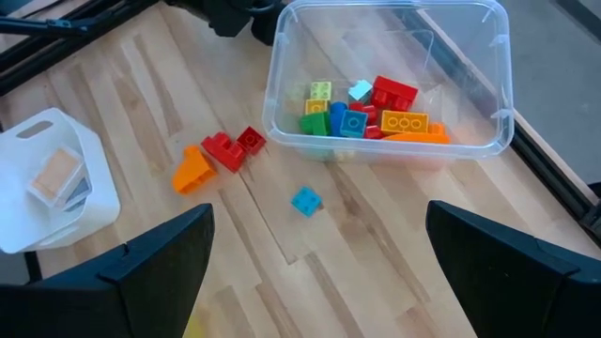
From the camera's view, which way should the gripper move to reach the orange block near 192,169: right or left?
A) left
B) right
A) left
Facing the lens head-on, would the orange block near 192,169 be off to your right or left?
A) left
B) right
B) right
